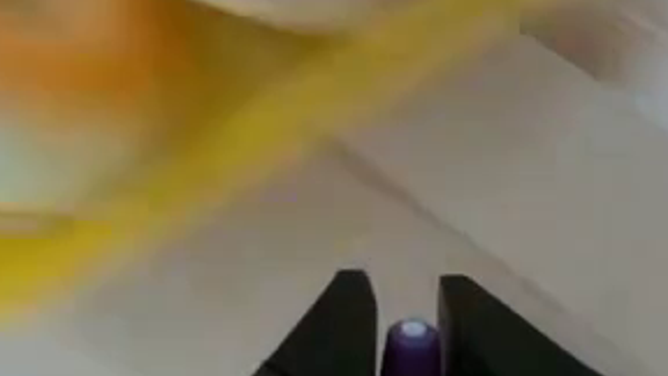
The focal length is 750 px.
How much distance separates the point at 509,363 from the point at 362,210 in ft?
0.31

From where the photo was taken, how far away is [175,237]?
182 millimetres

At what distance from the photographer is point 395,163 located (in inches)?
6.63

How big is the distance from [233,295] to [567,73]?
3.58 inches

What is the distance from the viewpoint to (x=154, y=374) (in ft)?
0.60

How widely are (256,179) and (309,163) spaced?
14 mm

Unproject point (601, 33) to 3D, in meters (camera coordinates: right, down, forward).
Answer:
(0.056, -0.032, 0.157)

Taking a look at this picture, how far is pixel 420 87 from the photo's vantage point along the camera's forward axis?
0.17 m

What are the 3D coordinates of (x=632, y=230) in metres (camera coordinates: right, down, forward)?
(0.062, 0.009, 0.156)

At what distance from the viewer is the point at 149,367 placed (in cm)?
18.5

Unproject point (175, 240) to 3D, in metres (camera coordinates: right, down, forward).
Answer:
(-0.038, 0.013, 0.182)

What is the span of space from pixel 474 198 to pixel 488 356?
0.291 feet

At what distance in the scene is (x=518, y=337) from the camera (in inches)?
3.27

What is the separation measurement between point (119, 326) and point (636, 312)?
12.0 cm

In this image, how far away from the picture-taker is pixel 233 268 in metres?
0.18

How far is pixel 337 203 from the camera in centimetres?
17.2

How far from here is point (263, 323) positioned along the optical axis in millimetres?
177

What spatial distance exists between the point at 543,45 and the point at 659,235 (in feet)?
0.15
